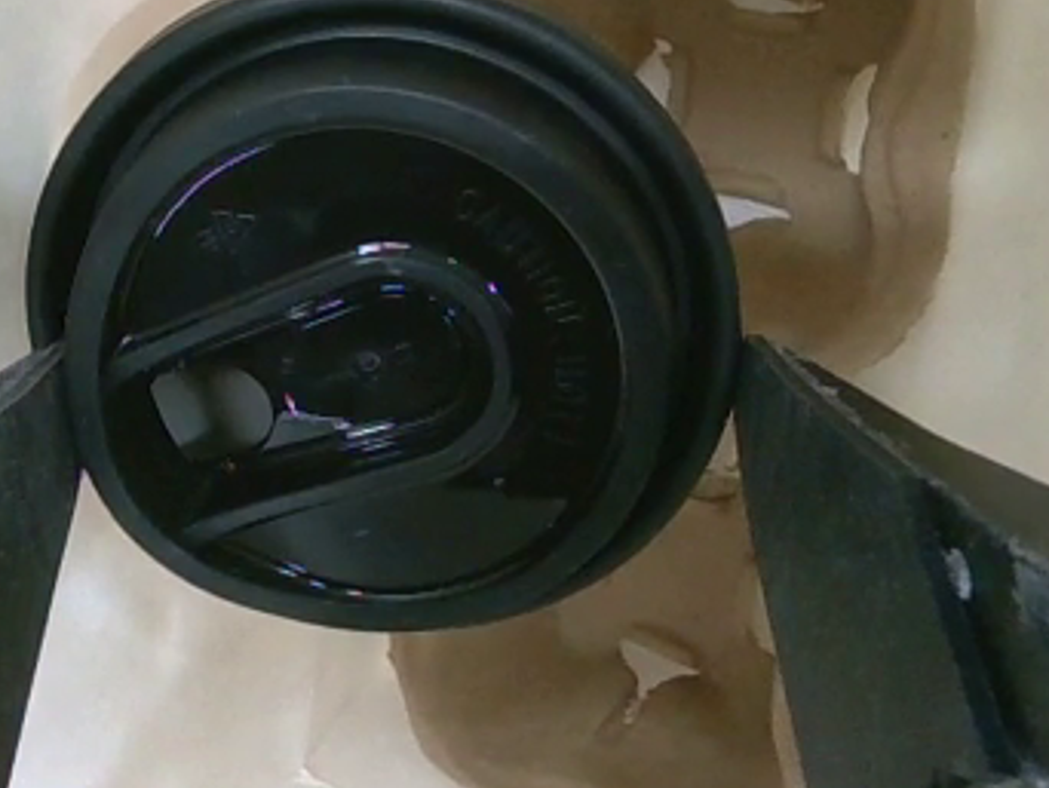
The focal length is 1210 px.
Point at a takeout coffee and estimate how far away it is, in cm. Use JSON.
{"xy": [348, 225], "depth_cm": 14.0}
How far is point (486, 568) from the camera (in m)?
0.151
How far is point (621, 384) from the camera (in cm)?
14.2
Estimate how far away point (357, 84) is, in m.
0.131
